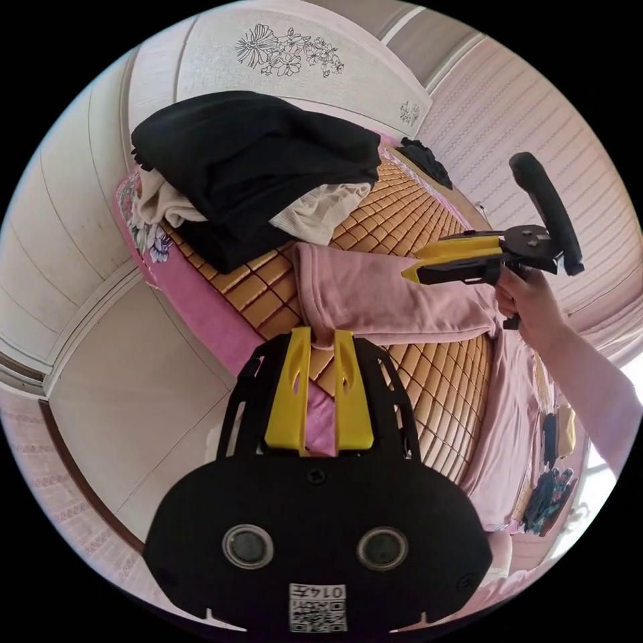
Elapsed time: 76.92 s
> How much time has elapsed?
76.92 s
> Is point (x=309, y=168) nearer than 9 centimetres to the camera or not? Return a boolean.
false
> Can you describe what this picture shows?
A fisheye view of a bed with a brown tiled mat and clothes on it, with a black and yellow gripper in front and a hand holding another gripper at the right.
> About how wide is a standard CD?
About 12 centimetres
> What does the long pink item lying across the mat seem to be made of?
Soft fabric
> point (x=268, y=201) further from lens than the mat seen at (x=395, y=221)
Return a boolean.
false
